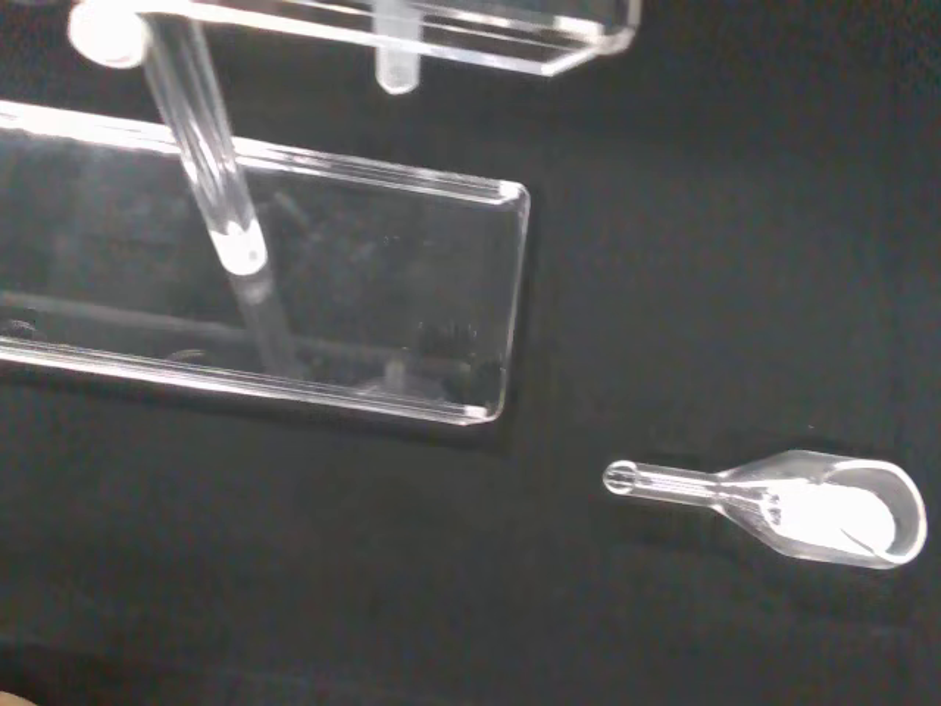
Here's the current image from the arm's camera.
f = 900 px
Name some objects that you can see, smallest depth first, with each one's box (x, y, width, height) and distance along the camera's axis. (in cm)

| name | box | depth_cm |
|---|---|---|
| clear plastic scoop | [603, 450, 323, 119] | 30.8 |
| clear plastic tray | [0, 101, 529, 324] | 33.1 |

